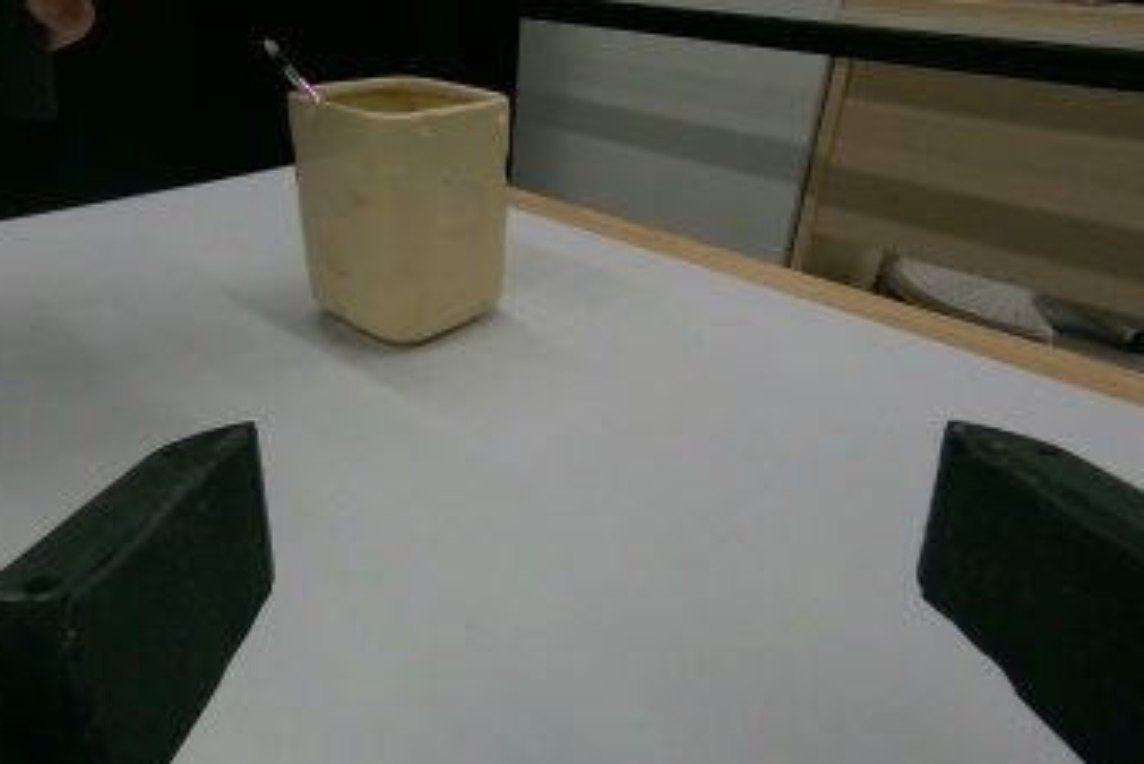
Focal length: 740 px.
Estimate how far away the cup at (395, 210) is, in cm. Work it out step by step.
Physical span ≈ 9.5 cm
Endpoints: (303, 210), (504, 210)
Span in pixels = 504 - 303 = 201 px
Distance = focal length * physical span / span in pixels = 740 * 9.5 / 201 = 35.0 cm
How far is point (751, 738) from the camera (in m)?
0.19
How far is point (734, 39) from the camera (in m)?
1.13
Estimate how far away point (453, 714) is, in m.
0.19
